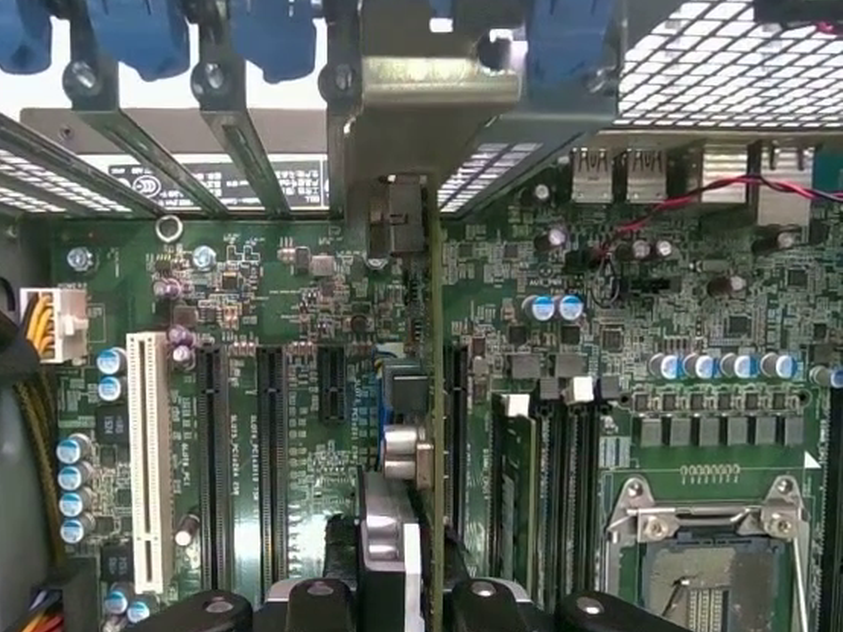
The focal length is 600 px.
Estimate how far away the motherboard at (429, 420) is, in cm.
21.4
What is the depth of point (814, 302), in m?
0.211
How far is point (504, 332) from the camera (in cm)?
20.8
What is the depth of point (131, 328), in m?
0.203
